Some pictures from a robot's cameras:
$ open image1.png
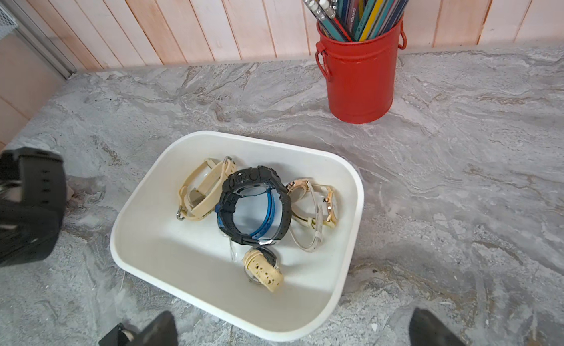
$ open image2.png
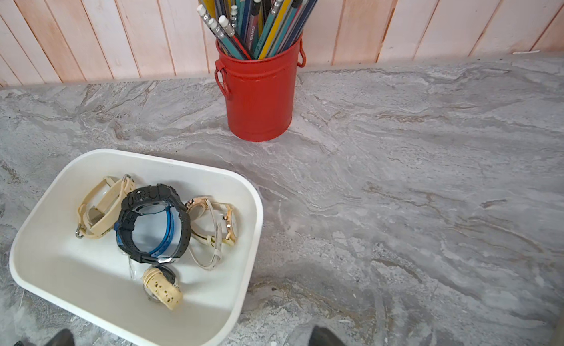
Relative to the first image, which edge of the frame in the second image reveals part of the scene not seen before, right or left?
Right.
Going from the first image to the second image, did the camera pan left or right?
Right.
